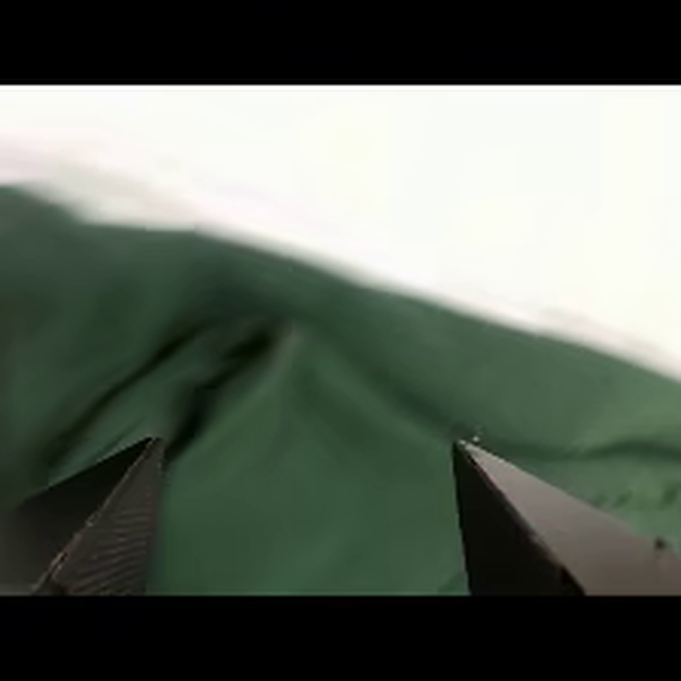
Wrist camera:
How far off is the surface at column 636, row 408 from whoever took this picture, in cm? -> Approx. 42.3 cm
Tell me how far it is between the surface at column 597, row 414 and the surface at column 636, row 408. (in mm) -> Approx. 38 mm
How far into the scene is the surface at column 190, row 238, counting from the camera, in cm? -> Approx. 24.3 cm
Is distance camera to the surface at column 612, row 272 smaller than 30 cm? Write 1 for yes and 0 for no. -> 0
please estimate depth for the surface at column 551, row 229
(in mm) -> Approx. 355 mm
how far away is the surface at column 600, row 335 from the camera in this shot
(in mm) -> Approx. 397 mm
